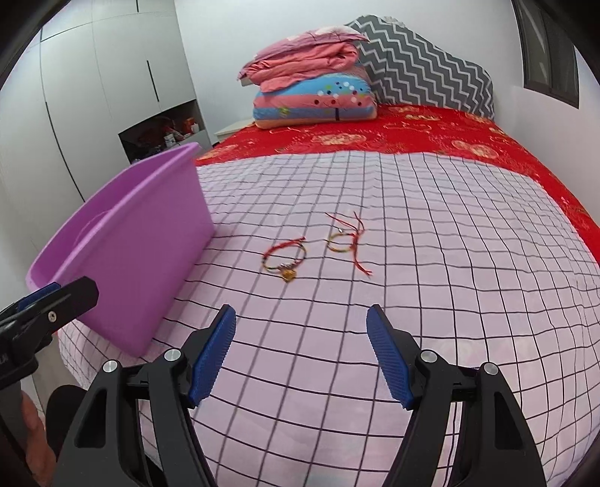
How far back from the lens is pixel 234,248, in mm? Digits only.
403
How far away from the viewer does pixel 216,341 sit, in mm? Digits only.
88
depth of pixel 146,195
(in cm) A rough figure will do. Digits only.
25
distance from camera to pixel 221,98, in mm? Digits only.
1832
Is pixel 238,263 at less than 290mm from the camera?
No.
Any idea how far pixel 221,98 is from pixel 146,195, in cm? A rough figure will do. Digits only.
227
